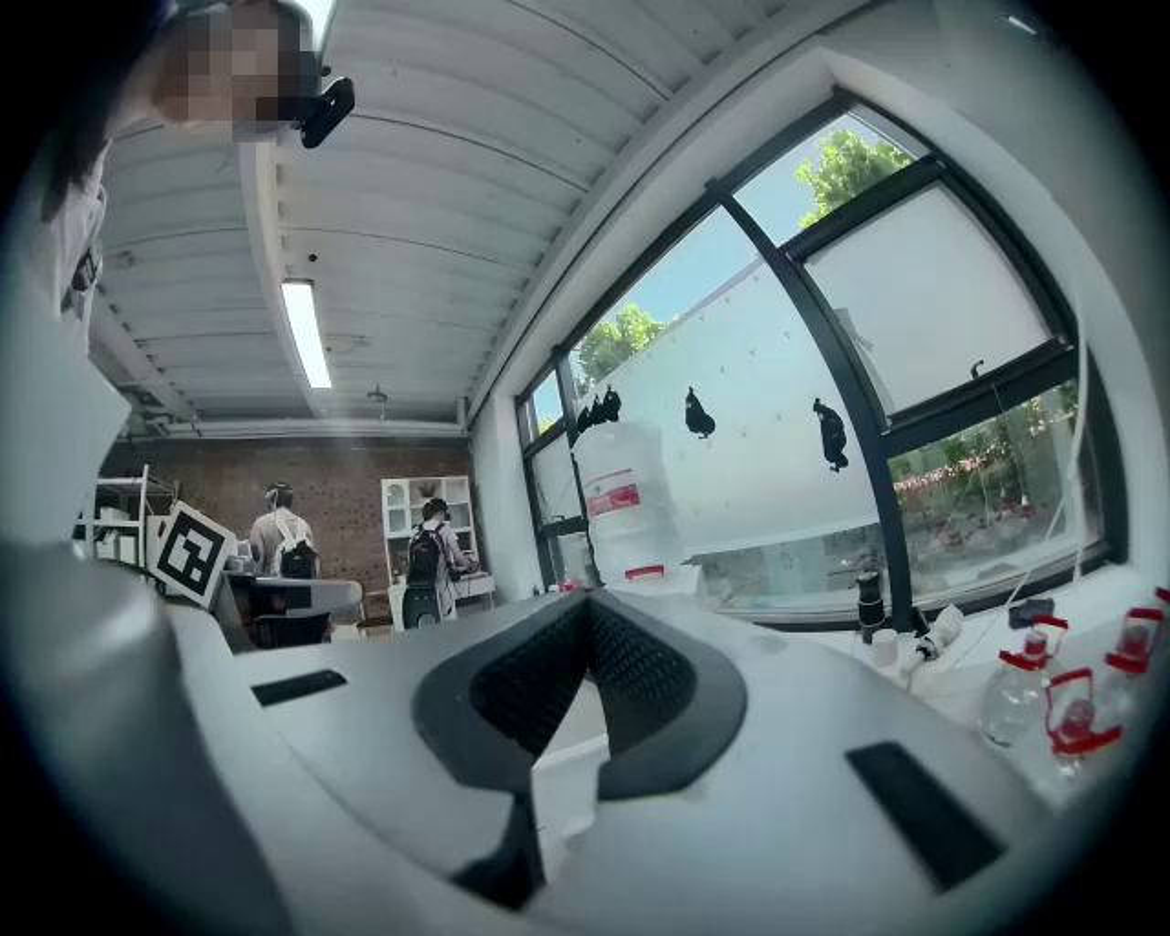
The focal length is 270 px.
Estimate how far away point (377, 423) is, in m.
2.892
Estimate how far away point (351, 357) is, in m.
2.186
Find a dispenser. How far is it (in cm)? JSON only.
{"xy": [629, 532], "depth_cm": 71.9}
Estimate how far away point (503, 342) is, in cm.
241.9
